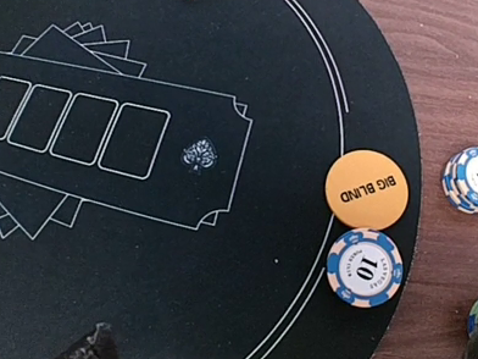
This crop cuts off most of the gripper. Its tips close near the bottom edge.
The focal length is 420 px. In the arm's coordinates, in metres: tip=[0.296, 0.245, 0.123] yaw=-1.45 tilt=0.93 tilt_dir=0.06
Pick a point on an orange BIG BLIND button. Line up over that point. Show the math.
Orange BIG BLIND button: at (366, 187)
Spot straight below the gripper: (279, 352)
Error right in the image ~ 0.049 m
Error up in the image ~ 0.090 m
Image right, in the arm's axes = (cos(yaw), sin(yaw)) = (cos(-1.45), sin(-1.45)) = (0.121, -0.993)
Image up, in the arm's axes = (-sin(yaw), cos(yaw)) = (0.993, 0.121)
Move = error right * image right + error up * image up = 0.049 * (0.121, -0.993) + 0.090 * (0.993, 0.121) = (0.095, -0.038) m
Goal = tip + move = (0.296, 0.245) + (0.095, -0.038) = (0.391, 0.207) m
Length of the move = sqrt(0.095**2 + (-0.038)**2) = 0.102 m
Lined up before moving (within 0.02 m)? 0.102 >= 0.02, so no
